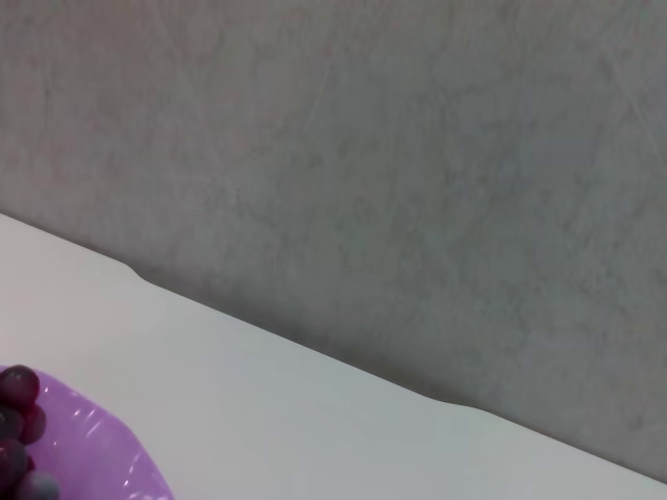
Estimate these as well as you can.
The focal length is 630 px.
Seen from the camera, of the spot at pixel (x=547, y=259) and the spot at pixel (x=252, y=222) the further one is the spot at pixel (x=252, y=222).
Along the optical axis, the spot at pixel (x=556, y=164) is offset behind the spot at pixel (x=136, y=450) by 27.9 centimetres.
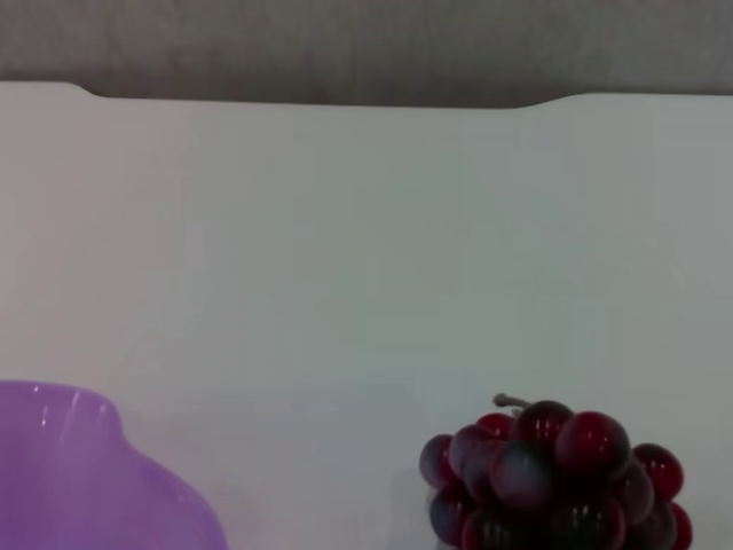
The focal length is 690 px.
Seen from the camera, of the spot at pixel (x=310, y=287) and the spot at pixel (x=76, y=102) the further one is the spot at pixel (x=76, y=102).
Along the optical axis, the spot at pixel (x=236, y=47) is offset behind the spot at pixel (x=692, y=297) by 22.0 centimetres.
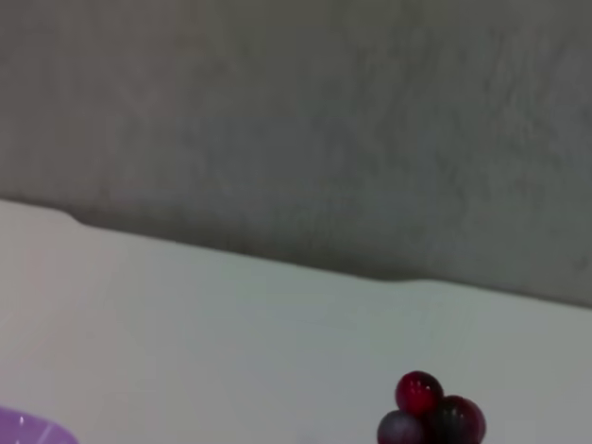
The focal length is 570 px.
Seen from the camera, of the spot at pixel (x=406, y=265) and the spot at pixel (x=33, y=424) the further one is the spot at pixel (x=406, y=265).
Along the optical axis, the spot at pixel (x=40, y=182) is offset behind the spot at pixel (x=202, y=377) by 27.4 centimetres.
